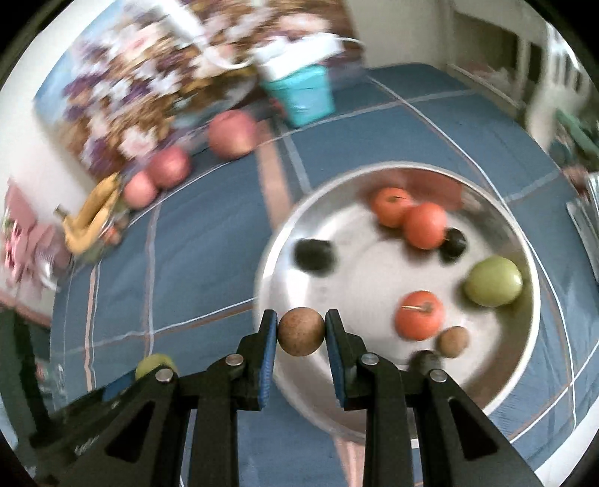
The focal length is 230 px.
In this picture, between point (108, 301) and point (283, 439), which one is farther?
point (108, 301)

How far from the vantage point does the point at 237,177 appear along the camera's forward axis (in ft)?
0.94

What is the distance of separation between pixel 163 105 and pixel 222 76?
112 mm

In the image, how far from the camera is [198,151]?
0.36 metres

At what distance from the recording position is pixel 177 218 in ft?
0.96

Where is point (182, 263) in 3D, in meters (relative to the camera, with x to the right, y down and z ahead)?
(-0.142, 0.007, 0.255)

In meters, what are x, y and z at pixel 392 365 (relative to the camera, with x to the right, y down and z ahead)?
(0.033, 0.038, 0.070)

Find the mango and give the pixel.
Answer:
(154,366)

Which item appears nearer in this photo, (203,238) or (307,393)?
(307,393)

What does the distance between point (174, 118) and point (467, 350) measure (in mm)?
496

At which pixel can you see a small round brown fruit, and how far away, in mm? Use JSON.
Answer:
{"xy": [301, 331], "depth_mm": 104}

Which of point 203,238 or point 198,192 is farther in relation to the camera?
point 198,192

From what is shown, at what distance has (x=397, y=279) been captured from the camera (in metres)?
0.18

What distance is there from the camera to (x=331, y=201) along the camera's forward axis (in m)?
0.20

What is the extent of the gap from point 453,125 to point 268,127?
11.17 inches

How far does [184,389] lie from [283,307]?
0.12 meters

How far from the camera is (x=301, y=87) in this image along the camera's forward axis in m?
0.24

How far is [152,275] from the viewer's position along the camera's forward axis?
0.27m

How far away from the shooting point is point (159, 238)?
29.1 cm
